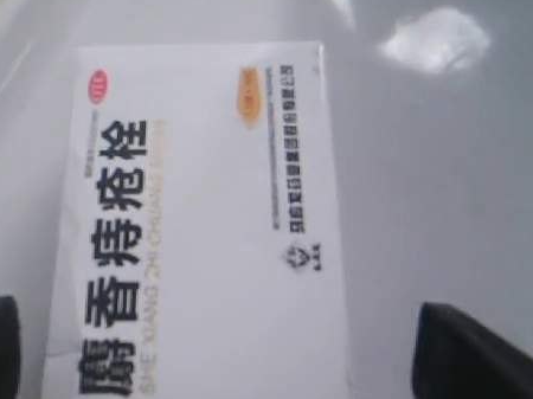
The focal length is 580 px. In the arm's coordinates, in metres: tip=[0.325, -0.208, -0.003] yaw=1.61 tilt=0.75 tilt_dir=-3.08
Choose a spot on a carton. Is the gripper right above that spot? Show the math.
Carton: at (198, 272)
Where the gripper would land: (226, 342)
Gap right in the picture ~ -0.006 m
Gap up in the picture ~ 0.012 m
Picture right, in the arm's axes = (cos(yaw), sin(yaw)) = (cos(1.61), sin(1.61)) = (-0.039, 0.999)
Picture up, in the arm's axes = (-sin(yaw), cos(yaw)) = (-0.999, -0.039)
Move = gap right * picture right + gap up * picture up = -0.006 * (-0.039, 0.999) + 0.012 * (-0.999, -0.039) = (-0.012, -0.006) m
New position = tip + move = (0.325, -0.208) + (-0.012, -0.006) = (0.313, -0.214) m
Distance to move = sqrt((-0.012)**2 + (-0.006)**2) = 0.013 m
Lined up (within 0.02 m)? 0.013 < 0.02, so yes
